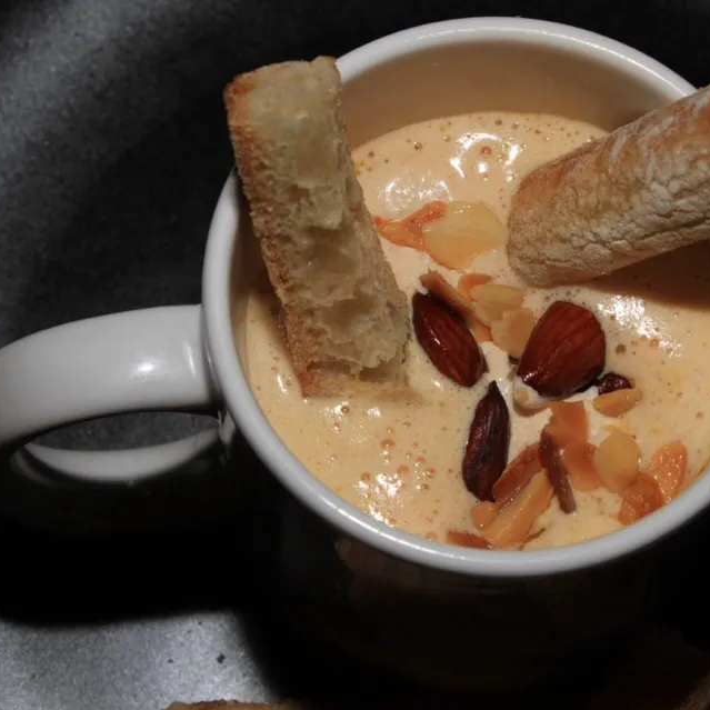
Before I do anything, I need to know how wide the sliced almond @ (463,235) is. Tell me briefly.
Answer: The width of the sliced almond @ (463,235) is 10 millimeters.
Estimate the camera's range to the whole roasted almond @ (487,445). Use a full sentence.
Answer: The image puts the whole roasted almond @ (487,445) at a depth of 275 millimeters.
